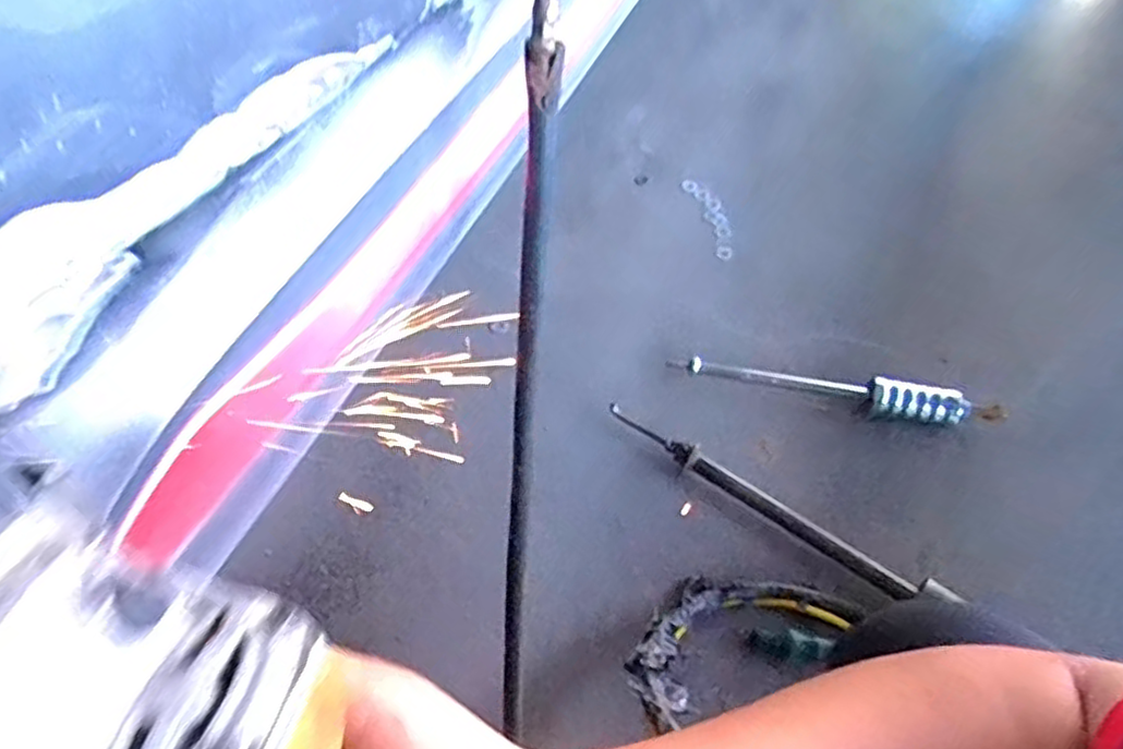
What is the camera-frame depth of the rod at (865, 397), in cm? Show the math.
Edges: (671, 367), (1005, 416)
Actual span parallel to the image plane ≈ 41.3 cm
Apparent span = √((1005 - 671)² + (416 - 367)²) = 338 px
Focal length ≈ 740 px
Distance = focal length × actual span / apparent span = 740 × 41.3 / 338 = 90.4 cm
